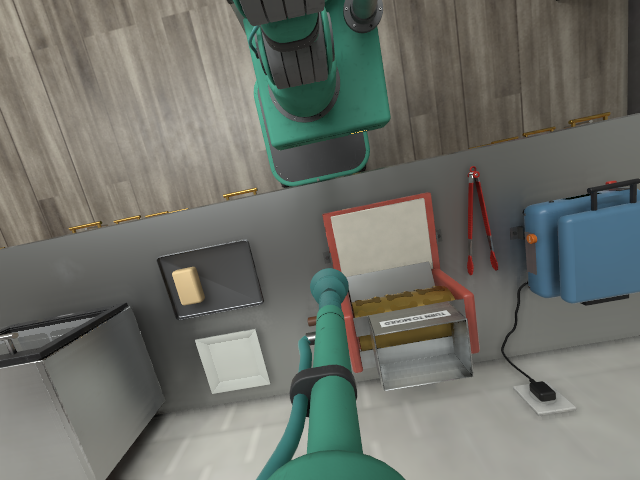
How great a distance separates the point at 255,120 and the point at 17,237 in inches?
66.30

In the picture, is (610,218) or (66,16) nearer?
(610,218)

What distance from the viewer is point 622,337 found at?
2.485 ft

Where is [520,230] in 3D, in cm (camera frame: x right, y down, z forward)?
(51.9, -2.5, 69.2)

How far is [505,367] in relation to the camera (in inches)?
29.39

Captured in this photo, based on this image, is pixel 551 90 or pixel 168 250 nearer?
pixel 168 250

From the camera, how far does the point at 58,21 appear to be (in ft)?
4.733

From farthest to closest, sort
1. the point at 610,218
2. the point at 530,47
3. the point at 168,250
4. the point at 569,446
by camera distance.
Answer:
the point at 530,47, the point at 168,250, the point at 610,218, the point at 569,446

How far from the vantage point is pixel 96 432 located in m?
0.593

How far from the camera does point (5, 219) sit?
166.3 cm

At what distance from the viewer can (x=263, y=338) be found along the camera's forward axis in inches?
30.88

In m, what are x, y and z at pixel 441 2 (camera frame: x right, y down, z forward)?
(0.629, -1.229, 1.384)

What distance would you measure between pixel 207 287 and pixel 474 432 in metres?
0.738

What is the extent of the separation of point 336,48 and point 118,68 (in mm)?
1523

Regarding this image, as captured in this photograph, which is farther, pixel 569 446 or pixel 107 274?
pixel 107 274

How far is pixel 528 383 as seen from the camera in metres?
0.681

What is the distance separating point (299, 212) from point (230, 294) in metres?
0.306

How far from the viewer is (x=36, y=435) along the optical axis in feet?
1.811

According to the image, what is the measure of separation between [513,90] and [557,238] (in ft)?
4.117

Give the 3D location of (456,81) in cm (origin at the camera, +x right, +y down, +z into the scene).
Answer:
(74.2, -86.2, 145.3)

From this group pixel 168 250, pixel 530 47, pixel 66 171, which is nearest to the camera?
pixel 168 250

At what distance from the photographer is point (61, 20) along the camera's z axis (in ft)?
4.729

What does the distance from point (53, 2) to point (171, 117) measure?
2.671 ft
